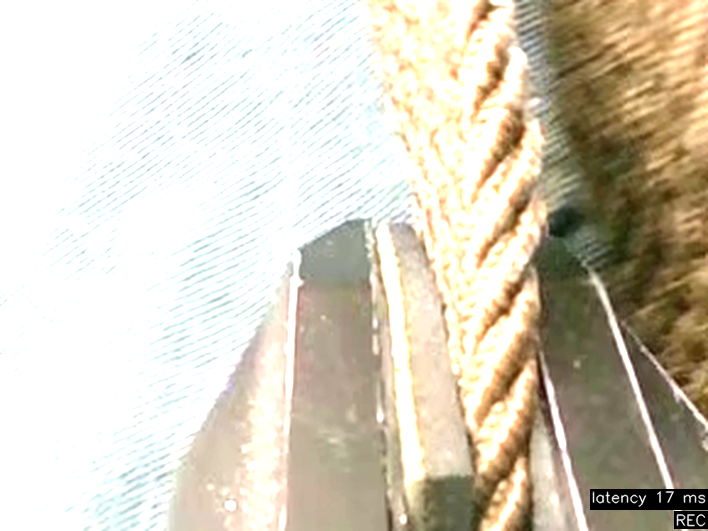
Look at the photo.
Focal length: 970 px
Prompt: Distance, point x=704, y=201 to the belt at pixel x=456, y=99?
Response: 2.9cm

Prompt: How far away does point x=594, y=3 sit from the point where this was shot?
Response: 9.0cm

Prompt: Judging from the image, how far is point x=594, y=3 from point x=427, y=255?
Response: 3.2cm

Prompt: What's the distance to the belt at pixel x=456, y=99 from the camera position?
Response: 6.8cm

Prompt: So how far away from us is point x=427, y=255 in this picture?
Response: 7.8cm

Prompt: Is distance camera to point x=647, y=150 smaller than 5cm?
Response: no

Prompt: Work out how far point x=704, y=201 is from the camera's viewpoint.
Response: 8.3cm

